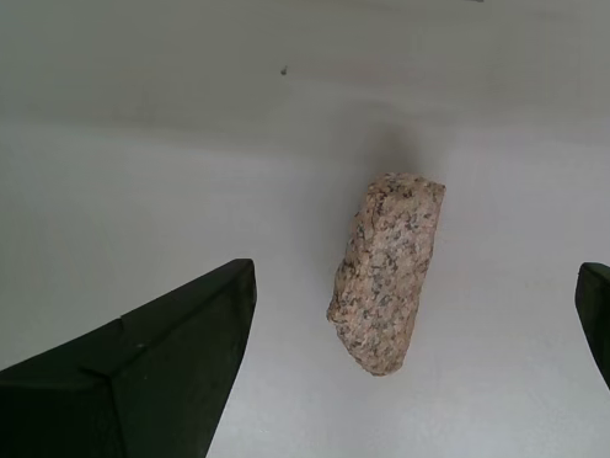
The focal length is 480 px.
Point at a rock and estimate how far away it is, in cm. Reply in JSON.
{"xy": [380, 277], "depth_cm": 13.4}
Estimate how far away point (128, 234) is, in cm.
16.2
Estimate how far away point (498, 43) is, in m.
0.164
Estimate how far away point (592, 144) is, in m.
0.171
